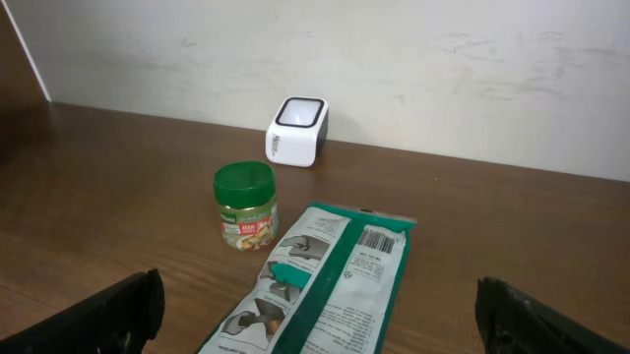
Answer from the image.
**Question:** how far left-right is the jar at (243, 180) relative to the hand
**Answer:** 0.074 metres left

**Question:** How far should the end effector advance along its axis to be level with the jar?
**Answer:** 0.234 metres

